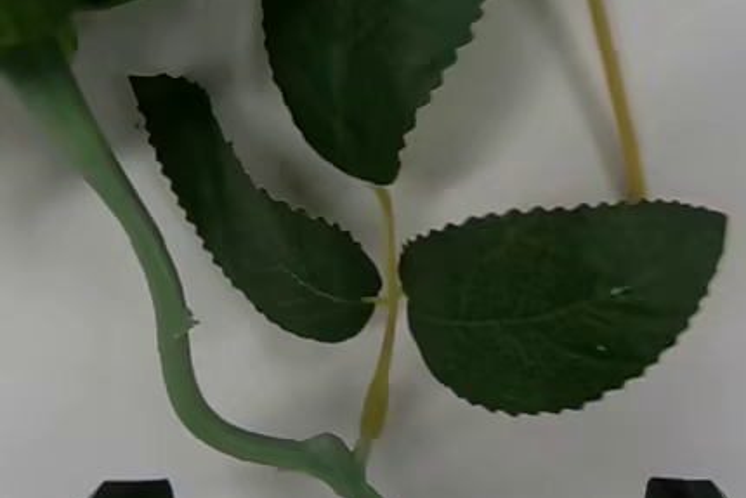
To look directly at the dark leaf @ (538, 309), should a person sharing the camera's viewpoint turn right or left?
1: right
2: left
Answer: 1
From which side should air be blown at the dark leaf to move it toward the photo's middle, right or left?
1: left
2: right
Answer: 2
